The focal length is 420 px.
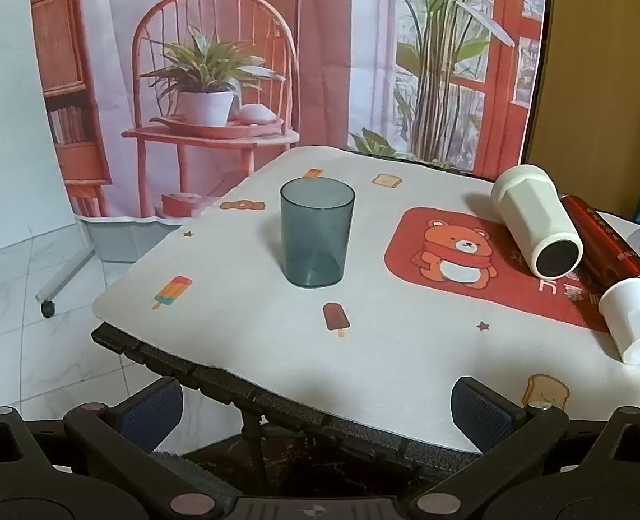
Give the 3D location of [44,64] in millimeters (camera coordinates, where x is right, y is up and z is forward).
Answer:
(-729, 535, 850)

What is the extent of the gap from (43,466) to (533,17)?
35.91 inches

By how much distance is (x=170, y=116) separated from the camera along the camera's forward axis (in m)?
0.915

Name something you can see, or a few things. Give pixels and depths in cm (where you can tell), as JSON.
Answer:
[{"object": "grey-blue see-through cup", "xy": [317, 234]}, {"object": "white cloth", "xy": [407, 351], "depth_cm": 34.4}, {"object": "printed backdrop", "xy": [267, 42], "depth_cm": 78.6}, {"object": "tiled floor", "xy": [3, 295], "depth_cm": 112.3}]

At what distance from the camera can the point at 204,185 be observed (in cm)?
101.1

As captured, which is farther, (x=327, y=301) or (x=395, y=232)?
(x=395, y=232)

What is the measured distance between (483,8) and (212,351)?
2.516 ft

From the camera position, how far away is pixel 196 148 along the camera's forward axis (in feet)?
3.125

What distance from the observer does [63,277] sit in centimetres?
116.8

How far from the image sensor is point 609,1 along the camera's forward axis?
0.500 meters

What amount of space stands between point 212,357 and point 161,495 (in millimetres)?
283

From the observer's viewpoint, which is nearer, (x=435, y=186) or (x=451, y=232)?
(x=451, y=232)

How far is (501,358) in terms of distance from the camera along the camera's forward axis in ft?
1.101

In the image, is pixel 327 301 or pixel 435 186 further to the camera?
pixel 435 186

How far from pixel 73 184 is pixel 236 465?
89.4 centimetres

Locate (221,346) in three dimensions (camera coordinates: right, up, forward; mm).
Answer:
(-83, -73, 343)

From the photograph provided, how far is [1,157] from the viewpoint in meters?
1.198

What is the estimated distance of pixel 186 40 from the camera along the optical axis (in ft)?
2.626
